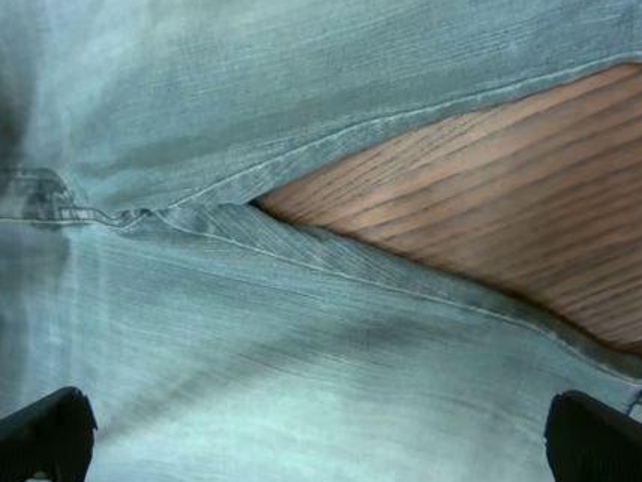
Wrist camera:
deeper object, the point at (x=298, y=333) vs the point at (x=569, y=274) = point at (x=298, y=333)
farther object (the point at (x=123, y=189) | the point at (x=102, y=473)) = point at (x=102, y=473)
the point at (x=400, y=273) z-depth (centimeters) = 24.9
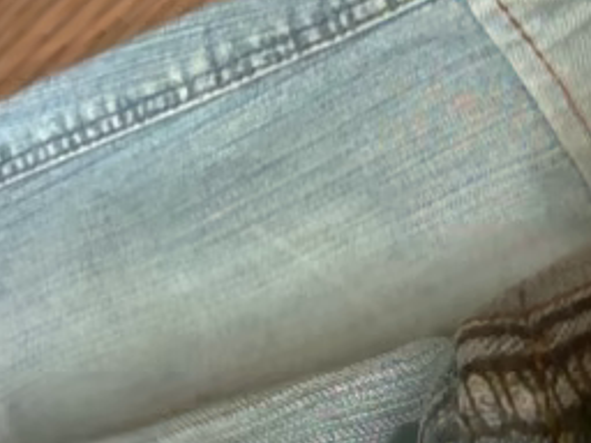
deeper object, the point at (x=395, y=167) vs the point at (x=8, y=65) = point at (x=8, y=65)
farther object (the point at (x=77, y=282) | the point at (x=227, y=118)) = point at (x=77, y=282)
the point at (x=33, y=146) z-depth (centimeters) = 22.1
